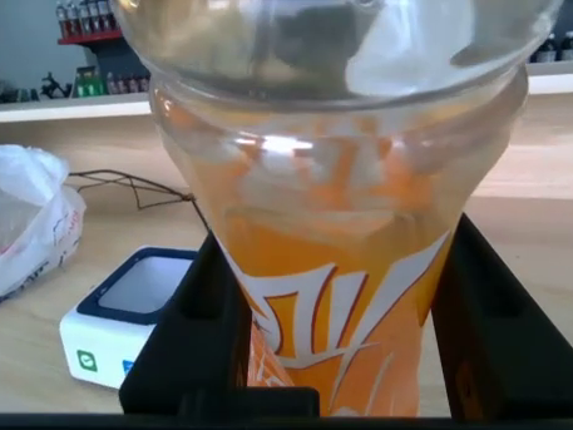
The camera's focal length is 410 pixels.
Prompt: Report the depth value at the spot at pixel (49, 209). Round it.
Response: 52cm from the camera.

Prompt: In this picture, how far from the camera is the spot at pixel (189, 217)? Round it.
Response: I'd say 64cm.

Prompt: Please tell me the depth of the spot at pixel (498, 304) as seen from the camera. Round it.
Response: 8cm from the camera.

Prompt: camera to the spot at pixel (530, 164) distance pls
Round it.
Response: About 52cm from the camera.

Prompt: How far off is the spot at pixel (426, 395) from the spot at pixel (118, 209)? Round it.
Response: It comes to 60cm.

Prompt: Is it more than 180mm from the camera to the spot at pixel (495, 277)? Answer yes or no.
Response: No.

